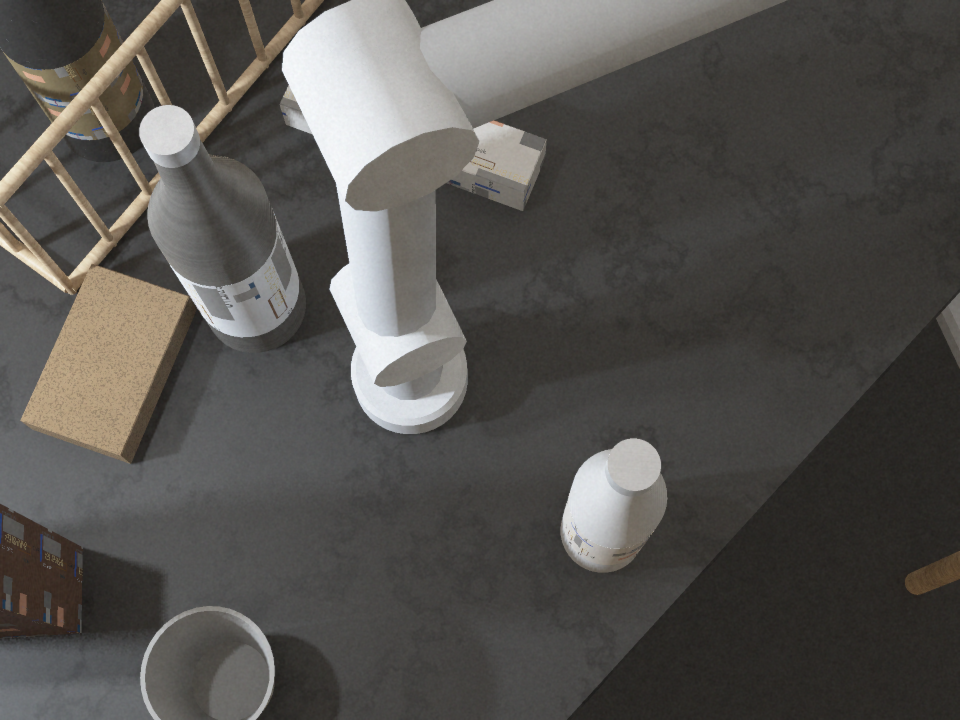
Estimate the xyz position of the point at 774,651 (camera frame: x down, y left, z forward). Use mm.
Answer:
(353, -357, 1670)

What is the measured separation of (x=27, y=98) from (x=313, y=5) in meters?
0.24

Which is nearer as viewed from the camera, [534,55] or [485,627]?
[534,55]

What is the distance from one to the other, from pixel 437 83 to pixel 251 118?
53.1 centimetres

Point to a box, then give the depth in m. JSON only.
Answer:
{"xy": [110, 363], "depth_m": 1.001}

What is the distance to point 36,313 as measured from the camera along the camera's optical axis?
3.423ft

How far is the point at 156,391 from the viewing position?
1013 mm

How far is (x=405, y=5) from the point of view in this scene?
604 millimetres

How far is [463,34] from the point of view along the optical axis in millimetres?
598

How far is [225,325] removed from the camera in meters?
0.97

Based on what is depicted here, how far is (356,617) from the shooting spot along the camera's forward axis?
97.8 cm

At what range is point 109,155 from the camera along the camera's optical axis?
1.07m

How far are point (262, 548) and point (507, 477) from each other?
18.4 centimetres

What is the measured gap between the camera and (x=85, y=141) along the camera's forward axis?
1.04 metres

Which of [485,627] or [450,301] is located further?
[450,301]

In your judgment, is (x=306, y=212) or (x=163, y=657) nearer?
(x=163, y=657)

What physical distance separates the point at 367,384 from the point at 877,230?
1.342 feet

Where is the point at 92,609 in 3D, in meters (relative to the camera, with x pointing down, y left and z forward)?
(0.178, 0.276, 0.981)
